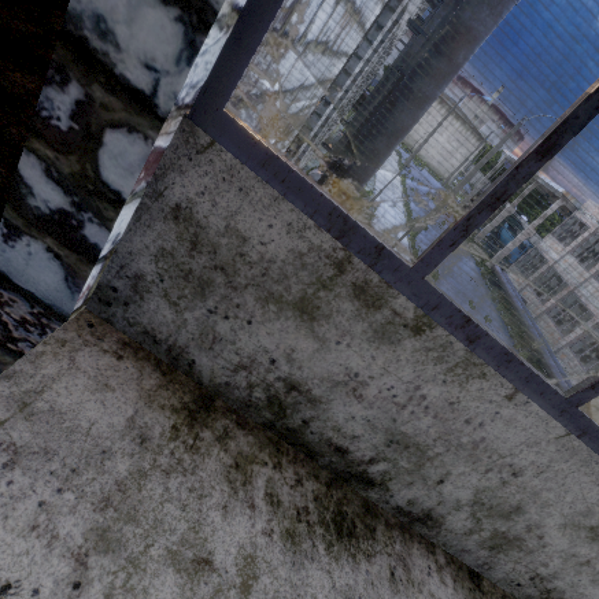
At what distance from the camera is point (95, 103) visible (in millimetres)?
1183

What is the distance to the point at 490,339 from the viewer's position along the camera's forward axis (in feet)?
4.61

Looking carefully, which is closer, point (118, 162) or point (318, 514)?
point (118, 162)

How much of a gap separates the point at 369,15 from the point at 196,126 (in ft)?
11.5

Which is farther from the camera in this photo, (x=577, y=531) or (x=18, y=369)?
(x=577, y=531)

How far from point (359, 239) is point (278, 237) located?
246 millimetres

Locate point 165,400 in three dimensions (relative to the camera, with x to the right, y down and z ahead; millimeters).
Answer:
(-482, 369, 1527)

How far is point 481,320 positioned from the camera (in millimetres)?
26104

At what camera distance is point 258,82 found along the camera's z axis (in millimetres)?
1857

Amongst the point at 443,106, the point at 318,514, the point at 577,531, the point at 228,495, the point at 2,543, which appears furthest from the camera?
the point at 443,106

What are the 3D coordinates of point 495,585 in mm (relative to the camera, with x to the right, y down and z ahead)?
(922, 1353, 1926)

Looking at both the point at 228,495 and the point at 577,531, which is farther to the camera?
the point at 577,531

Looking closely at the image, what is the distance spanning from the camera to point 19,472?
107 cm

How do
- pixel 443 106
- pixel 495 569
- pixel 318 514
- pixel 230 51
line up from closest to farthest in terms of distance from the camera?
pixel 230 51, pixel 318 514, pixel 495 569, pixel 443 106

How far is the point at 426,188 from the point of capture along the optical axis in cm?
5384

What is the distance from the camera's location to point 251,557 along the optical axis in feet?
4.22

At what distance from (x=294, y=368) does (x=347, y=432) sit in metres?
0.35

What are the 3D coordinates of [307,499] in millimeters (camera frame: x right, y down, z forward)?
(31, 774, 1602)

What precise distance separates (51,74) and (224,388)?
1091 mm

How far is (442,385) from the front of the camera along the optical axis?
1.51 meters

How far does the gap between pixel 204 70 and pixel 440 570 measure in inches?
79.9

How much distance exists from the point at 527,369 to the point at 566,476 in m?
0.53

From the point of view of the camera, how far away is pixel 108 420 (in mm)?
1336
